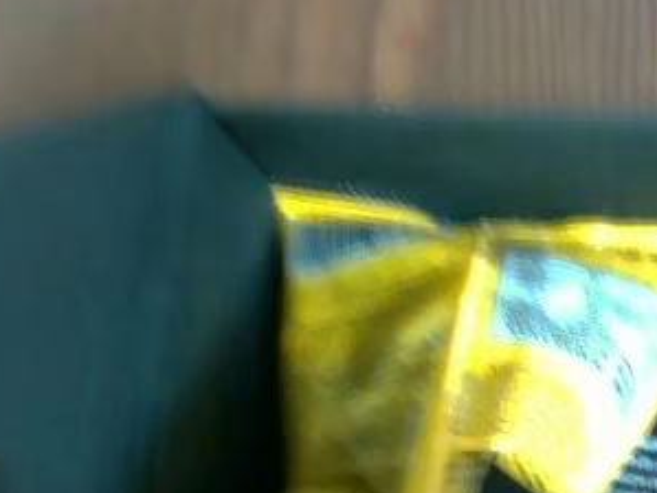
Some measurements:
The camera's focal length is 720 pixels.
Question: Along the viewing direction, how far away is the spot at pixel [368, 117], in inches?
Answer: It's roughly 6in from the lens.

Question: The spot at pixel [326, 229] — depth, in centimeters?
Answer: Approximately 18cm.

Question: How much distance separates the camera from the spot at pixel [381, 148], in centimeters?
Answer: Roughly 15cm.

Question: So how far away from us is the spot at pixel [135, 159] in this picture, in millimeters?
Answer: Approximately 147mm.

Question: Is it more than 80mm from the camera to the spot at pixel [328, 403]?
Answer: yes

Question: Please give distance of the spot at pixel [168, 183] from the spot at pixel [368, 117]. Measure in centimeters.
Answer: About 4cm apart.

